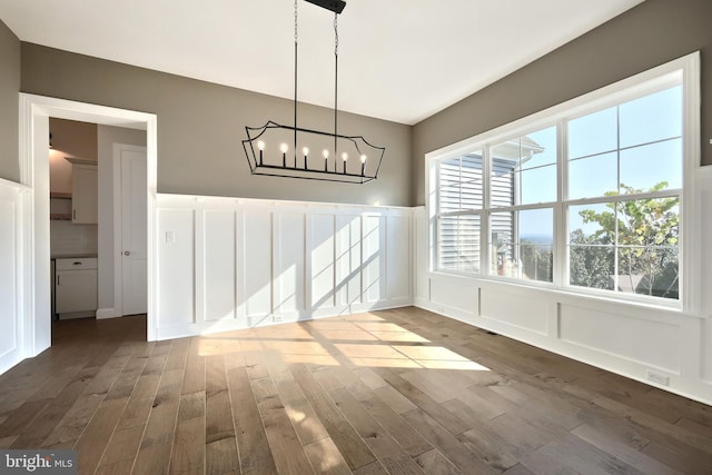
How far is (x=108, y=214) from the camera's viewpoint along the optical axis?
442 cm

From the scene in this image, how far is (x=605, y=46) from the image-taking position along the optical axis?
2711 mm

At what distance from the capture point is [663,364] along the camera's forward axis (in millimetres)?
2357

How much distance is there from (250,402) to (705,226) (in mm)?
3515

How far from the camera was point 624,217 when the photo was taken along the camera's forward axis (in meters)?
2.70

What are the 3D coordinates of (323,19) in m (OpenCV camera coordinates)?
(-0.29, -1.93, 2.66)

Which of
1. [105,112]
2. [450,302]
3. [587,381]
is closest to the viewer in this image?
[587,381]

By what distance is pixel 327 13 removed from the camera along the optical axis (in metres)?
2.60

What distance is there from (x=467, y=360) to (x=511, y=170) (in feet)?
7.72

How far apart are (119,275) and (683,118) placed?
21.4 feet

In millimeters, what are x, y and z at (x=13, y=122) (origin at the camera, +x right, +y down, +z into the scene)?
(-3242, -1086, 2854)

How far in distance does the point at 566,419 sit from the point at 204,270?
372cm

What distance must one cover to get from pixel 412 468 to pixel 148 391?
2047 mm

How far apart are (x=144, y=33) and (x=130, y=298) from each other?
359cm

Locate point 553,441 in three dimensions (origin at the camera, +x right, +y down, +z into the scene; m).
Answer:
(1.16, 1.20, 1.77)

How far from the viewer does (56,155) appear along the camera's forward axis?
15.7 ft

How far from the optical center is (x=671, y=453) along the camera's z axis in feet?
5.47

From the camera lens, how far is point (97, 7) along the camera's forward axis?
252cm

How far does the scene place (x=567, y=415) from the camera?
2.02 meters

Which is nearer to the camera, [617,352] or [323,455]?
[323,455]

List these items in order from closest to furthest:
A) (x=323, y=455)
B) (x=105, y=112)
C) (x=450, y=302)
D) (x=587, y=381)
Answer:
(x=323, y=455) → (x=587, y=381) → (x=105, y=112) → (x=450, y=302)

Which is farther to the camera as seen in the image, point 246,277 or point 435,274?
point 435,274

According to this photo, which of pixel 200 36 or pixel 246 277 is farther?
pixel 246 277
